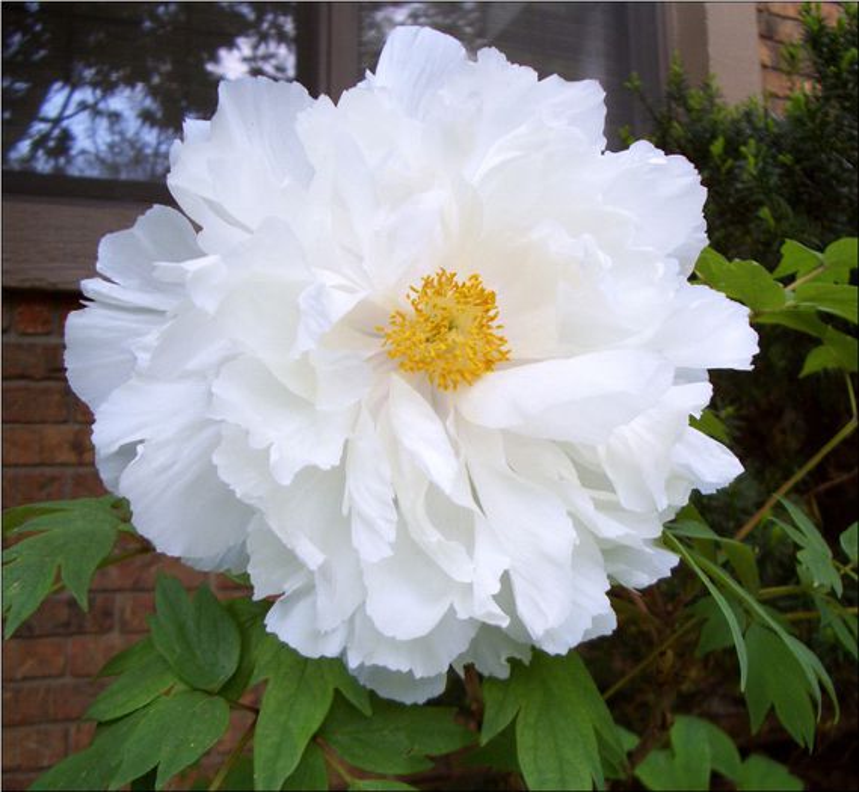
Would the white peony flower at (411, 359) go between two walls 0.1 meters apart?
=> No
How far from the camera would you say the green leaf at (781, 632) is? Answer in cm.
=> ~42.6 centimeters
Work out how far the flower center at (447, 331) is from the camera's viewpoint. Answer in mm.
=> ~399 millimeters
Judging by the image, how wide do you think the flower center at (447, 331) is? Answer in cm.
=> ~3.6 centimeters
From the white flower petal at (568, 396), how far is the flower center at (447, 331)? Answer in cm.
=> ~4.4 centimeters
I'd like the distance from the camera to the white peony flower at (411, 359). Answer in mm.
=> ~401 millimeters
